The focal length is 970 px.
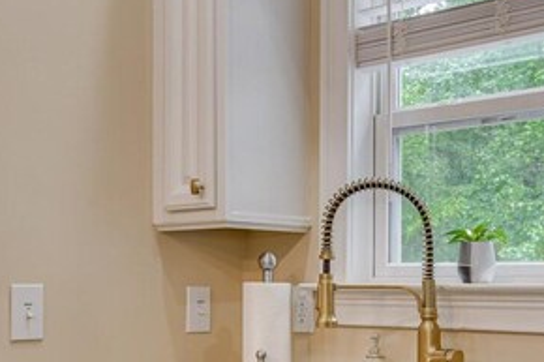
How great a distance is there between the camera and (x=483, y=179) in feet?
7.44

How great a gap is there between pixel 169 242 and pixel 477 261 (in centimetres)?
85

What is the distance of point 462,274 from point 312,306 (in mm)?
486

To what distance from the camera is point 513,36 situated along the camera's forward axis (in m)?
2.19

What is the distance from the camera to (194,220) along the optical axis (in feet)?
8.01

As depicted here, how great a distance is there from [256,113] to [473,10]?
593 mm

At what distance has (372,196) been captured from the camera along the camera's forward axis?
2495 mm

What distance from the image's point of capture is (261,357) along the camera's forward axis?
2.35 meters

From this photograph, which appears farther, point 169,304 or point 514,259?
point 169,304

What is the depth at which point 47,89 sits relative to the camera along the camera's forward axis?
2.42m

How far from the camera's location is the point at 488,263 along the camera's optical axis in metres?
2.15

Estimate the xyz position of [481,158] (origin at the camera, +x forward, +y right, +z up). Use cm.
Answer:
(228, 50, 5)

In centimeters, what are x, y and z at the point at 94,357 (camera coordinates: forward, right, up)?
(242, -43, -44)

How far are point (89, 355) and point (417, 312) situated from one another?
813 mm

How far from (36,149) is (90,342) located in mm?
485

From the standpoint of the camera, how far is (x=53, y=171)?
241cm

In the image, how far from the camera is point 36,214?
2.38 meters

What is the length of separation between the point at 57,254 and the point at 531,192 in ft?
3.74

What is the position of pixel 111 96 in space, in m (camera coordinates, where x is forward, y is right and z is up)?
(2.52, -0.40, 0.21)
